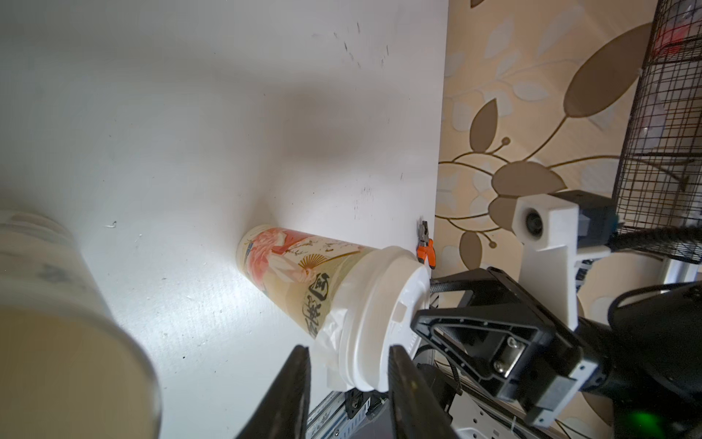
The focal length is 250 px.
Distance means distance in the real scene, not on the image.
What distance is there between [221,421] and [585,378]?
0.336 m

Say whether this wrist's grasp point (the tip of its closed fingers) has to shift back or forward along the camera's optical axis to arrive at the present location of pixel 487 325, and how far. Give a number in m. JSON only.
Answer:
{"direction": "forward", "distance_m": 0.085}

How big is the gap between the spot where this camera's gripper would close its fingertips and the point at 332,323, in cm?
4.8

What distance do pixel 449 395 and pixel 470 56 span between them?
2.153ft

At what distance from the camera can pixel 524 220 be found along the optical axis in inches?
7.91

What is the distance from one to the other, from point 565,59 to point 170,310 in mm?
715

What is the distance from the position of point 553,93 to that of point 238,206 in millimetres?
609

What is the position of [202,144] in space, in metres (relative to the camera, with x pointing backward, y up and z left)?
(-0.213, 0.061, 0.129)

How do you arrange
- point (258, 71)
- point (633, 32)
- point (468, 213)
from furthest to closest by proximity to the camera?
point (468, 213) → point (633, 32) → point (258, 71)

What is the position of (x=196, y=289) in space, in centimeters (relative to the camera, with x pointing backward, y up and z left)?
(-22.8, -6.1, 14.3)

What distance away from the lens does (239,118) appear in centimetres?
23.4

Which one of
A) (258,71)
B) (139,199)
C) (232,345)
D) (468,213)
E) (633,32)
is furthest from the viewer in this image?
(468,213)

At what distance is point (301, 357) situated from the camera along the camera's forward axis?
0.085 m

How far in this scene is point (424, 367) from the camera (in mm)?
447

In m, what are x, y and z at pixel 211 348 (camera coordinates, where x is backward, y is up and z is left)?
(-0.246, -0.121, 0.140)

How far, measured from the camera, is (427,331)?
18.4cm

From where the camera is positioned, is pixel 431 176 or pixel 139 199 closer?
pixel 139 199

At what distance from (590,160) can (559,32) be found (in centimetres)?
23.4

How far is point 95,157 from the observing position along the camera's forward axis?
6.59 inches

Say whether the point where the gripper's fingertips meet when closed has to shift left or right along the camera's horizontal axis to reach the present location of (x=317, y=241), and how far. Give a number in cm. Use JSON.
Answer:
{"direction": "left", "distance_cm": 2.6}

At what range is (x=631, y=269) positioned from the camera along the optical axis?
45.9 cm

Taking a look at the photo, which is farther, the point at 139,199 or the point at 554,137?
the point at 554,137

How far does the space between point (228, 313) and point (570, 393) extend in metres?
0.295

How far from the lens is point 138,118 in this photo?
0.592ft

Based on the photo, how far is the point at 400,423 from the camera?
7.7 cm

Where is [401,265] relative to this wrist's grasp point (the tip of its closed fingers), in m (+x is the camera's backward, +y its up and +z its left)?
(-0.061, 0.023, -0.032)

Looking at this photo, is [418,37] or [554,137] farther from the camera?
[554,137]
